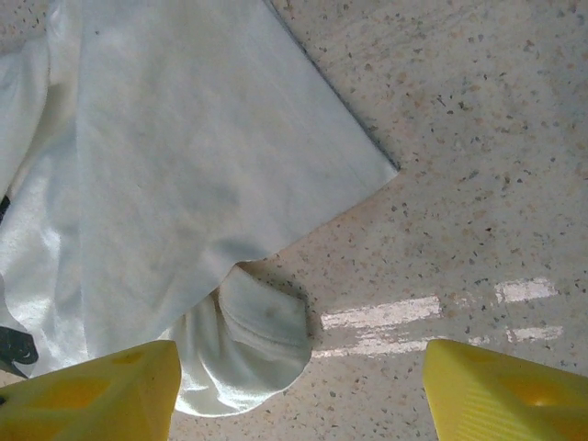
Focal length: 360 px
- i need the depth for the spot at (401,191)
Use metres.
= 0.156
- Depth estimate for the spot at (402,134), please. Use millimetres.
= 150
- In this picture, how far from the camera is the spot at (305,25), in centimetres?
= 15.1
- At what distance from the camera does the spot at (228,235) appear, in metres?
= 0.193
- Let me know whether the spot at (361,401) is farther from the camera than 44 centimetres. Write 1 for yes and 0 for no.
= 0
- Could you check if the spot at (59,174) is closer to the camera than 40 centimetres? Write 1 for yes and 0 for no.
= 1
